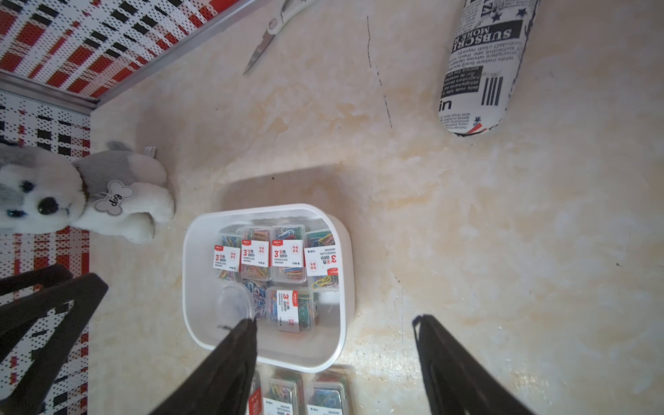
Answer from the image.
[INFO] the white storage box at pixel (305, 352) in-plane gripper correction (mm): left by 34 / down by 175
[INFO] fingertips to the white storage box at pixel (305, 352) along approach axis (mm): 107
